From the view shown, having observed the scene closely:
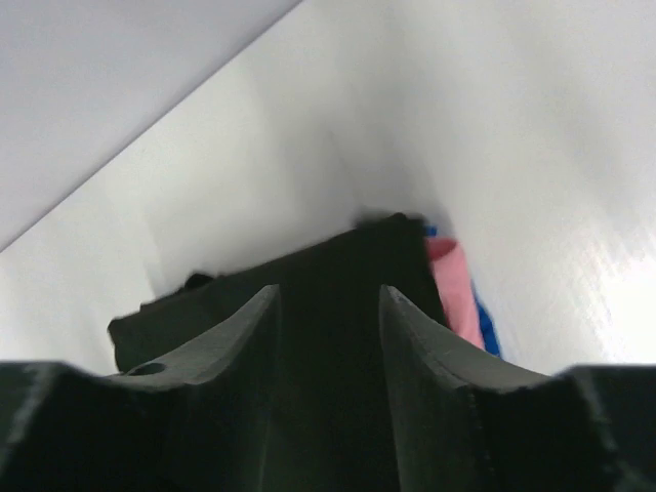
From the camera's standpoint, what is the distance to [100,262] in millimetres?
439

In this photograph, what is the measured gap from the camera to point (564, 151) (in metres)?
0.253

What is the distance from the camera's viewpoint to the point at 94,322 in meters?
0.450

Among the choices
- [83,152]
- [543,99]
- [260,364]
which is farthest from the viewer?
[83,152]

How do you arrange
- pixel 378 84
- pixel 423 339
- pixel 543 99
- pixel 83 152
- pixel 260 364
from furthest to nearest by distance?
pixel 83 152 > pixel 378 84 > pixel 543 99 > pixel 260 364 > pixel 423 339

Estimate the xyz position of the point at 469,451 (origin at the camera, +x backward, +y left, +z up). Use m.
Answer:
(-0.062, -0.021, -0.031)

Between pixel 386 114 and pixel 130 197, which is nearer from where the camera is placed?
pixel 386 114

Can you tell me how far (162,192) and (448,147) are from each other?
0.270 m

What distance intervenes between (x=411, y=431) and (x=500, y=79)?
0.807 ft

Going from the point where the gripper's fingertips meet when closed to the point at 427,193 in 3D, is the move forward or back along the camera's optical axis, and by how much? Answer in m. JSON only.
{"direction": "forward", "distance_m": 0.138}

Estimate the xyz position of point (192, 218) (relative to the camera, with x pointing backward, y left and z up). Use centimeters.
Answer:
(-38.1, 13.1, 2.8)

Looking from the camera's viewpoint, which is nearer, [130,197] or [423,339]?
[423,339]

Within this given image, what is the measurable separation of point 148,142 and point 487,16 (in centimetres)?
31.1

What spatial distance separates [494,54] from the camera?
26.7cm

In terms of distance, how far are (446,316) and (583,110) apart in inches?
6.01

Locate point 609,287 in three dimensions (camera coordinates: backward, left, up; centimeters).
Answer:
(-24.8, -17.1, -2.4)

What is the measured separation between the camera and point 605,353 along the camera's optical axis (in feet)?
0.817

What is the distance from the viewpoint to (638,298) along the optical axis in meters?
0.242

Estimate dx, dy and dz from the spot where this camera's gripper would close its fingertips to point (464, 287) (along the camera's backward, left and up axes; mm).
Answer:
(-96, -82, -7)

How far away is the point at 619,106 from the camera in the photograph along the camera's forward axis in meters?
0.241

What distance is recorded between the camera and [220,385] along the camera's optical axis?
0.077m

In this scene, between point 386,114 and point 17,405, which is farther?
point 386,114

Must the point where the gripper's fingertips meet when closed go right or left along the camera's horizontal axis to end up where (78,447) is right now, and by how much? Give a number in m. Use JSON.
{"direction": "left", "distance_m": 0.025}

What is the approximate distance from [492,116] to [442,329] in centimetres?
21.4

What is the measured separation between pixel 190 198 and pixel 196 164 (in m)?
0.032

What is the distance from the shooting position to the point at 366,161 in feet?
1.002

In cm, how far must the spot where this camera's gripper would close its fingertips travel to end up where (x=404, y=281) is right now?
11.0
